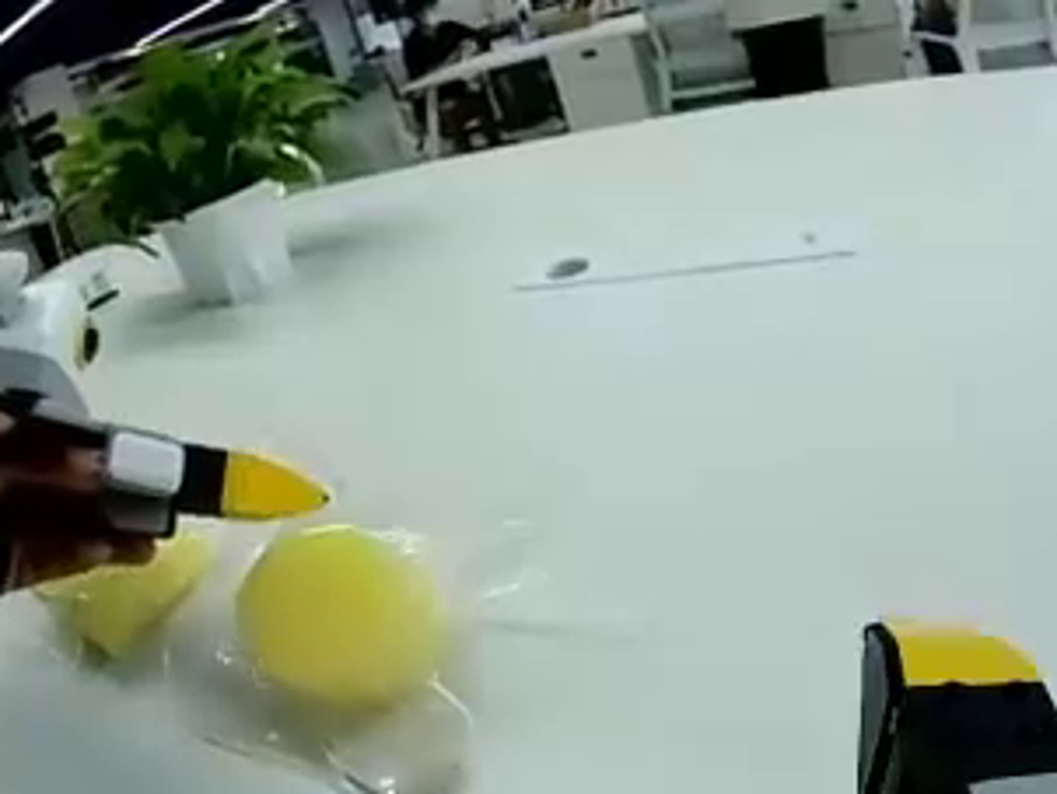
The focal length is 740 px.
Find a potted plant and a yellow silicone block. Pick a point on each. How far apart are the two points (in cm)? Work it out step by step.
Potted plant: at (190, 152), depth ≈ 80.0 cm
Yellow silicone block: at (337, 610), depth ≈ 26.3 cm
Difference across the image ≈ 38.0 cm
Depth difference = 80.0 − 26.3 = 53.7 cm
Total distance = √(difference across the image² + depth difference²) = √(38.0² + 53.7²) = 65.8 cm
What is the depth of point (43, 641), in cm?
37.6
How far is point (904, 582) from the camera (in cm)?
23.2
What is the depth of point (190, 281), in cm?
91.0
